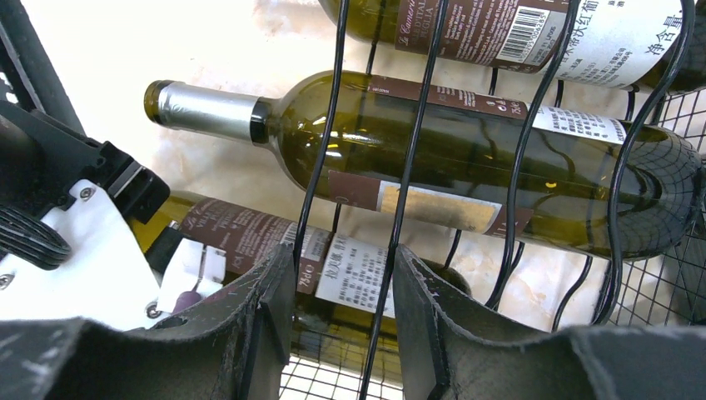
**Taking rightward in the camera view as positive, is the sideways position of the wine bottle near (471, 127) minus that of the gripper positive or negative?**
positive

**If I poke the wine bottle near (471, 127) on its right side, will it slide toward the centre of the photo?**
yes

**Which half of the photo, right or left, would you crop off to get rid of the part of the wine rack near (653, 295)?**
right

